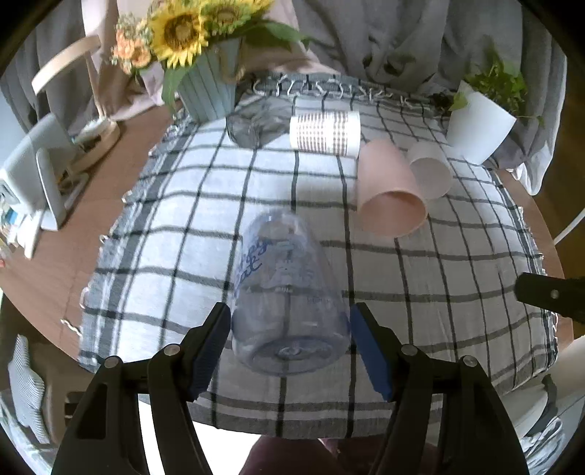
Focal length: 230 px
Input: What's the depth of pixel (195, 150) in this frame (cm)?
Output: 31.1 cm
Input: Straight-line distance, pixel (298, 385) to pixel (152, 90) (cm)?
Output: 70.8 cm
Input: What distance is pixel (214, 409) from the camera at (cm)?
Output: 14.8 cm
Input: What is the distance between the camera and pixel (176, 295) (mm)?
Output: 199 mm
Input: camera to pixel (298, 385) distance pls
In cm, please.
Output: 16.2 cm
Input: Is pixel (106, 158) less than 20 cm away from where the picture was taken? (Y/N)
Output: N
